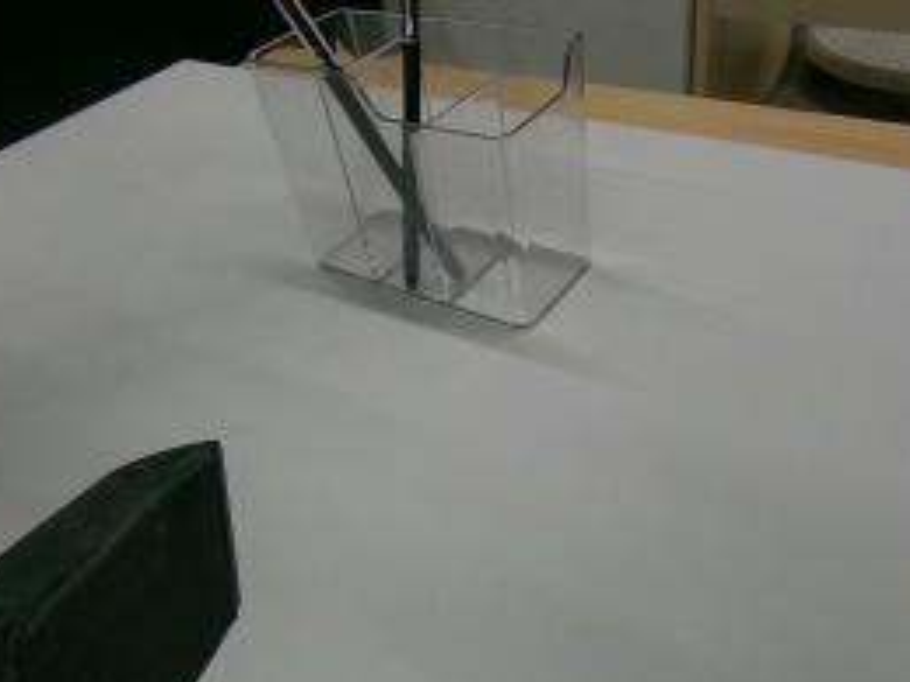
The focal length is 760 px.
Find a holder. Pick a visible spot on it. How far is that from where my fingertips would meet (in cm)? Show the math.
Where the fingertips would meet: at (580, 463), depth ≈ 11.2 cm
Holder: at (498, 162), depth ≈ 26.7 cm
Ahead = object depth − fingertip depth = 26.7 − 11.2 = 15.5 cm
Right of the fingertips ≈ -1.6 cm
Down from the fingertips ≈ -9.7 cm
Straight-line distance = √(ahead² + right² + down²) = √(15.5² + (-1.6)² + (-9.7)²) = 18.4 cm
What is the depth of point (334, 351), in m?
0.327
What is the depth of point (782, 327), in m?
0.307
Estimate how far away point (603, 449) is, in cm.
27.0
